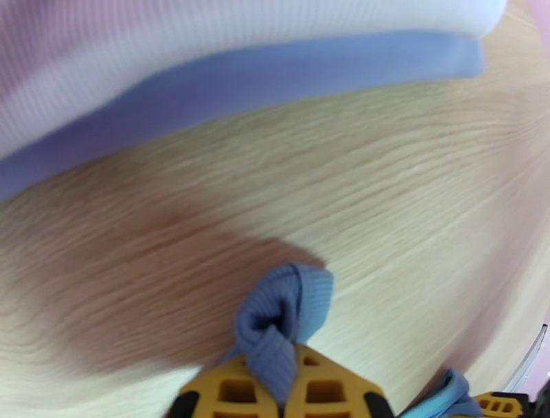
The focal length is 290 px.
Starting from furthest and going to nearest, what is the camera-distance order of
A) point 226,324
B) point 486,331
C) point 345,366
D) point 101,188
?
1. point 486,331
2. point 345,366
3. point 226,324
4. point 101,188

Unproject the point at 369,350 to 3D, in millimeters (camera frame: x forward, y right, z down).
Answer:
(118, 42, 63)

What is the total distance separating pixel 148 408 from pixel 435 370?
17.2 centimetres

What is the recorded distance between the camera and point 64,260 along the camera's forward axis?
0.069 m

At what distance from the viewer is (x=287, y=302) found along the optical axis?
0.275 ft

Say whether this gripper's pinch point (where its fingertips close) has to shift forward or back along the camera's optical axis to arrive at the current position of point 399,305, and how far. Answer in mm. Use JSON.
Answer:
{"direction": "forward", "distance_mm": 29}

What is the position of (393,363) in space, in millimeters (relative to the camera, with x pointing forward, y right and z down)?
(127, 61, 78)

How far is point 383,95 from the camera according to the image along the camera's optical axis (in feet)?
0.318

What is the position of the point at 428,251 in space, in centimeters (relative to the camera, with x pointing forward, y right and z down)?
(12.0, 7.0, 1.7)

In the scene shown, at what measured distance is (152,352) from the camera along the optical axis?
83 millimetres

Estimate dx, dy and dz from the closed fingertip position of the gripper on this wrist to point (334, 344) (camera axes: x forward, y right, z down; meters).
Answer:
(0.019, 0.021, 0.005)

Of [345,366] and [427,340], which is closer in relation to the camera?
[345,366]

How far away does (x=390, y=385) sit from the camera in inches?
5.20

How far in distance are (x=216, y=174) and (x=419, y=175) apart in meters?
0.082

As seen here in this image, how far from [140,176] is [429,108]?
11.6 cm

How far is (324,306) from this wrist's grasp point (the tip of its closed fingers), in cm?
2.2

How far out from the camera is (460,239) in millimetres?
129

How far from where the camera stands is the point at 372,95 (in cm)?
9.5

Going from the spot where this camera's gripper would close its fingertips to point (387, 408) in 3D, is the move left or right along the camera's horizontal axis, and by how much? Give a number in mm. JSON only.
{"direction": "right", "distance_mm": 23}

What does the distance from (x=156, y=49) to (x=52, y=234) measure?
0.212 feet

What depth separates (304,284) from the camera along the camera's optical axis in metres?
0.088

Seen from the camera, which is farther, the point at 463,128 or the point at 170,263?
the point at 463,128

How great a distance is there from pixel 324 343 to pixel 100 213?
0.310ft

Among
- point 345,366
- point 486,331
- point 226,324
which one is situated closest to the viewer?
point 226,324

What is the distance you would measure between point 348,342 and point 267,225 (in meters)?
0.065

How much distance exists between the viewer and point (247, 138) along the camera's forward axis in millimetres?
83

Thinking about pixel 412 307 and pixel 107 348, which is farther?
pixel 412 307
